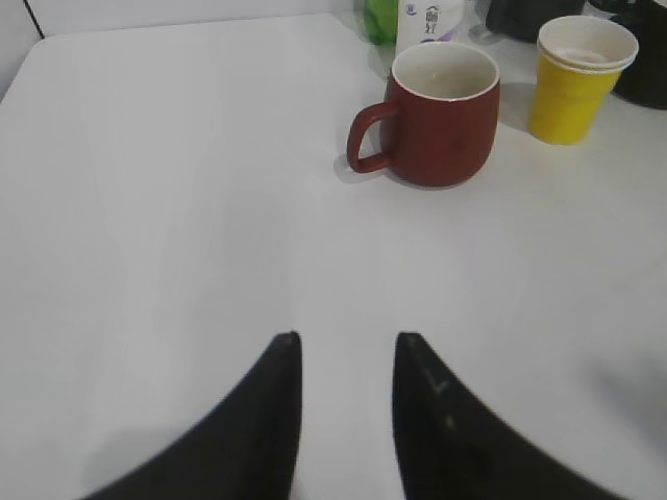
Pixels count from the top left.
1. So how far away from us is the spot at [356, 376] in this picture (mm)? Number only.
299
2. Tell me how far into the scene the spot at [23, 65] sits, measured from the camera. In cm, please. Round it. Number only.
54
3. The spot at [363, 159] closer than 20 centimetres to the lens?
Nope
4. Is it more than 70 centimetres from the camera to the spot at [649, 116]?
Nope
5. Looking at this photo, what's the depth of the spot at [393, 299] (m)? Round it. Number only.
0.33
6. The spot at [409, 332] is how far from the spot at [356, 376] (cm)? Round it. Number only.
4
